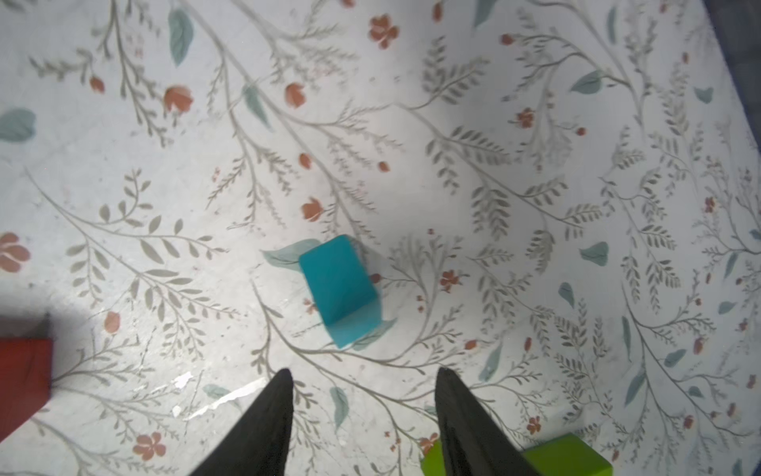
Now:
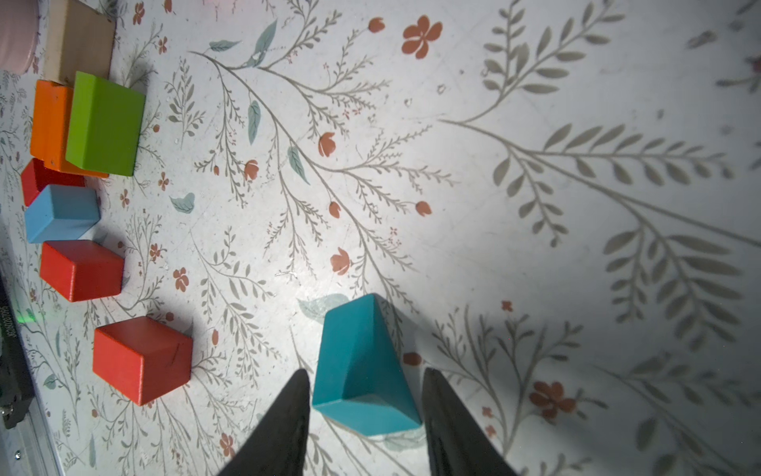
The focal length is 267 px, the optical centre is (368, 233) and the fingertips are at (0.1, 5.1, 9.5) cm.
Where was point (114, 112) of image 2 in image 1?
out of view
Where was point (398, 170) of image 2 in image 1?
[365, 134]
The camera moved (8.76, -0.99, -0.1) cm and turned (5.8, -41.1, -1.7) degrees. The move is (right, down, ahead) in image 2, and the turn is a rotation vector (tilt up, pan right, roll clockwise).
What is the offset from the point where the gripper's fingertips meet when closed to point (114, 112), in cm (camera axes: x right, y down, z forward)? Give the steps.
Same point in image 1: out of view, so can't triangulate
Estimated depth ≈ 19.1 cm
Right of the camera ≈ -18.2 cm
Down from the camera ≈ -8.1 cm
Offset = (right, down, depth) - fingertips = (-18.2, -8.1, 19.1) - (0.1, 5.1, 9.5) = (-18.3, -13.2, 9.6) cm
Between the fingers? no
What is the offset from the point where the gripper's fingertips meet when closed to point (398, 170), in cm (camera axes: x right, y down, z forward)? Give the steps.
Same point in image 1: (365, 134)
Lens distortion: small
With the camera's turn undone = (365, 134) rotated by (-5.8, 41.1, 1.7) degrees = (595, 143)
Disparity in x = 595 - 398 = 197 px
Pixels from centre = 595 - 368 = 227 px
Depth = (focal length · move right - pixels from centre · move ahead) / disparity = (267 · 8.76 - 227 · (-0.1)) / 197 = (2338.92 - (-22.7)) / 197 = 2361.62 / 197 = 12.0 cm
Right of the camera ≈ 1.4 cm
Down from the camera ≈ -2.6 cm
Offset = (right, down, depth) - fingertips = (1.4, -2.6, 12.0) - (0.1, 5.1, 9.5) = (1.3, -7.7, 2.5) cm
Between the fingers? no
